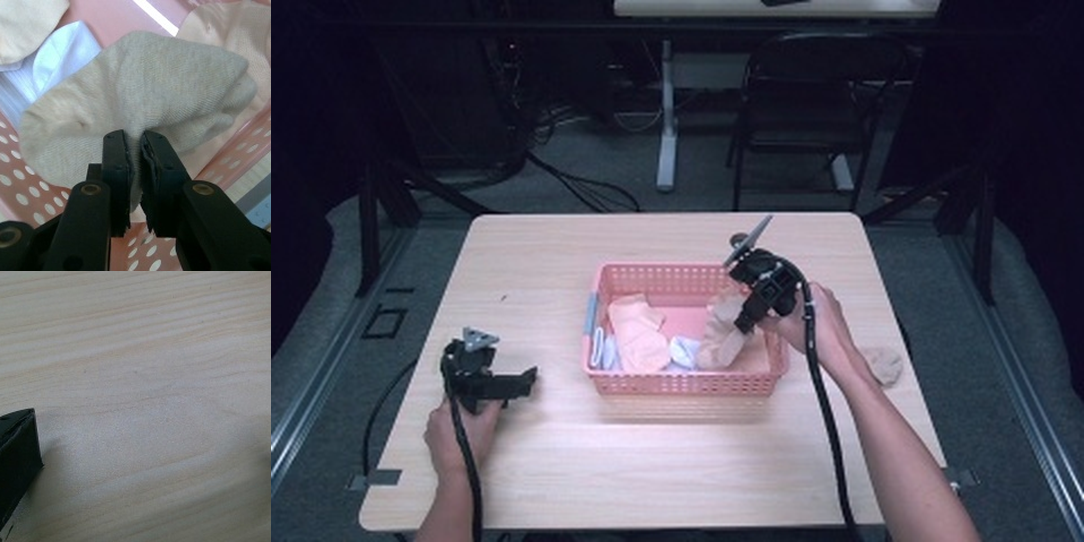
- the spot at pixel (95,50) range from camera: 0.191 m
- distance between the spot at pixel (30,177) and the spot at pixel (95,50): 0.108 m
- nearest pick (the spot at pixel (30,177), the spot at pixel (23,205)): the spot at pixel (23,205)
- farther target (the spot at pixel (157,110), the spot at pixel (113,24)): the spot at pixel (113,24)
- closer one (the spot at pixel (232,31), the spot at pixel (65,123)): the spot at pixel (65,123)
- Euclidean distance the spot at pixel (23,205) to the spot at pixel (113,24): 0.154 m
